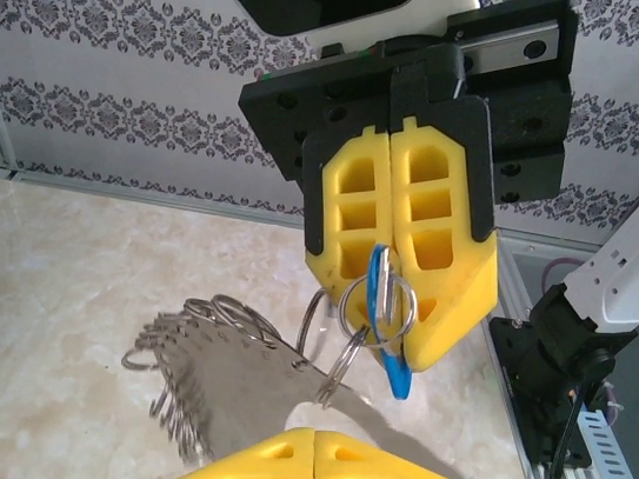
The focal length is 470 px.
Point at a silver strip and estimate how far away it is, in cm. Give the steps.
Location: (500, 51)
Opposite edges: (508, 31), (515, 65)
Apparent size = sqrt((515 - 508)**2 + (65 - 31)**2) = 35 px
True size ~ 1.1 cm
Depth = focal length * true size / apparent size = 470 * 1.1 / 35 = 14.8 cm
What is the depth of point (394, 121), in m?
0.129
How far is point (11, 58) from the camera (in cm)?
61.5
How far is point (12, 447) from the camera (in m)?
0.405
